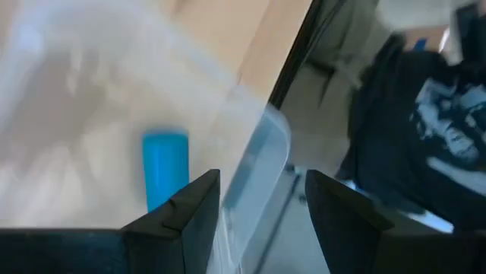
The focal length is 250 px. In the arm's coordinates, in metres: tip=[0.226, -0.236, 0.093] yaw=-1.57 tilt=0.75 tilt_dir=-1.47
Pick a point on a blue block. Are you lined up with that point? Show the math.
Blue block: pixel (165, 166)
Where the gripper would land if it went straight down: (161, 135)
Error right in the picture ≈ -0.003 m
Error up in the picture ≈ -0.021 m
Picture right, in the arm's axes = (cos(yaw), sin(yaw)) = (cos(-1.57), sin(-1.57)) = (0.001, -1.000)
Picture up, in the arm's axes = (-sin(yaw), cos(yaw)) = (1.000, 0.001)
Move = error right × picture right + error up × picture up = -0.003 × (0.001, -1.000) + (-0.021) × (1.000, 0.001) = (-0.021, 0.003) m
New position = tip + move = (0.226, -0.236) + (-0.021, 0.003) = (0.205, -0.233) m
Length of the move = √((-0.021)² + 0.003²) = 0.021 m
Lined up (within 0.02 m)? 0.021 ≥ 0.02, so no
